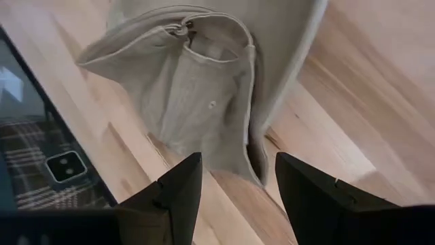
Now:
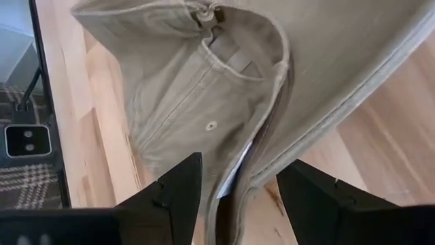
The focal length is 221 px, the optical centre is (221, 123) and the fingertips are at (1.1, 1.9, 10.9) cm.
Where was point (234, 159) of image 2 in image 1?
[245, 119]
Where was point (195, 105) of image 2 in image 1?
[195, 94]
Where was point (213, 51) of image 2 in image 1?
[194, 50]
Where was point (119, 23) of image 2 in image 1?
[118, 59]
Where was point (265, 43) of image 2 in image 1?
[232, 34]
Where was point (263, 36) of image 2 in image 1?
[229, 29]
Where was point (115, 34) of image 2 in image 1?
[116, 67]
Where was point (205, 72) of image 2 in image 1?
[194, 67]
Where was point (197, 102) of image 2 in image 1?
[196, 91]
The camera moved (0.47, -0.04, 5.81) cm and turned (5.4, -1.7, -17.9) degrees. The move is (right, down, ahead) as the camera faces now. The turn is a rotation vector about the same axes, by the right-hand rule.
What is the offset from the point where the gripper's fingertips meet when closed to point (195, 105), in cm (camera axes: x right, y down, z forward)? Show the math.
Same point in image 1: (195, 94)
Lens distortion: small, but the parallax is too slight for a reliable depth
Depth by eye ≈ 16.0 cm
Right of the camera = (x − centre x) × depth / focal length = (195 − 221) × 16.0 / 221 = -1.9 cm
Down from the camera = (y − centre y) × depth / focal length = (105 − 123) × 16.0 / 221 = -1.3 cm
Offset = (right, down, depth) − fingertips = (-1.9, -1.3, 16.0) − (1.1, 1.9, 10.9) = (-3.0, -3.2, 5.1) cm
Between the fingers? no
